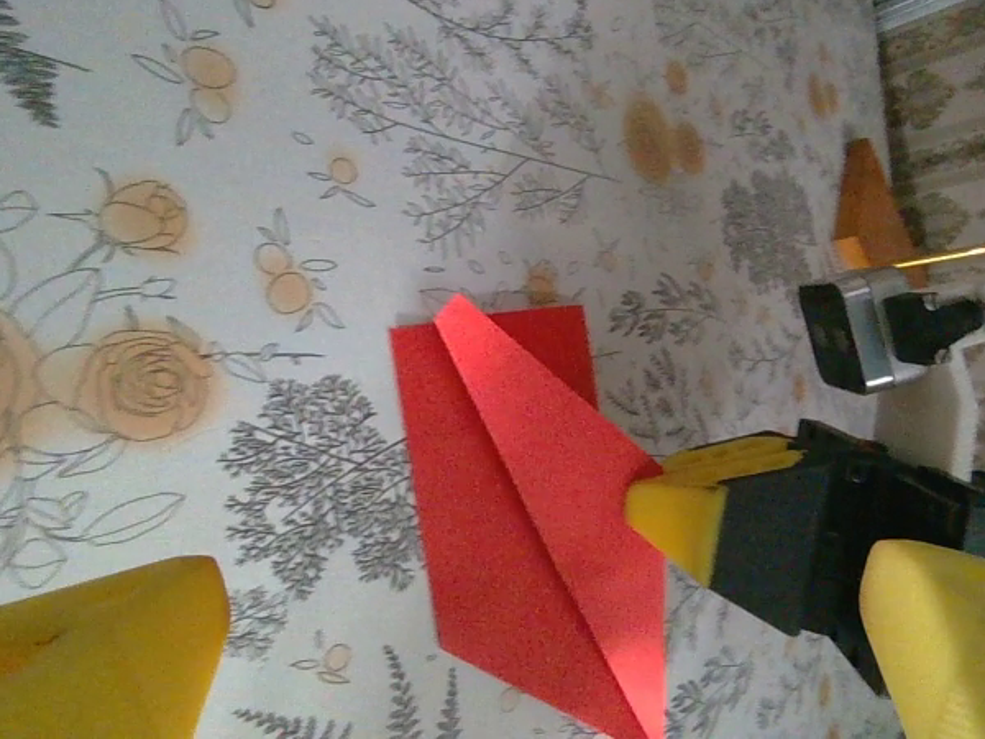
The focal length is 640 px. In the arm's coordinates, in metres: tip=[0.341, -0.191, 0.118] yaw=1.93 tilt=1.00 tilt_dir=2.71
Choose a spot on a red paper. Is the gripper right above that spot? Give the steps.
Red paper: at (545, 583)
Where the gripper would land: (247, 535)
Gap right in the picture ≈ 0.102 m
Gap up in the picture ≈ -0.024 m
Picture right, in the arm's axes = (cos(yaw), sin(yaw)) = (cos(1.93), sin(1.93)) = (-0.352, 0.936)
Picture up, in the arm's axes = (-sin(yaw), cos(yaw)) = (-0.936, -0.352)
Move = gap right × picture right + gap up × picture up = 0.102 × (-0.352, 0.936) + (-0.024) × (-0.936, -0.352) = (-0.013, 0.104) m
Target = tip + move = (0.341, -0.191) + (-0.013, 0.104) = (0.328, -0.087) m
Length of the move = √((-0.013)² + 0.104²) = 0.105 m
Lined up (within 0.02 m)? 0.105 ≥ 0.02, so no
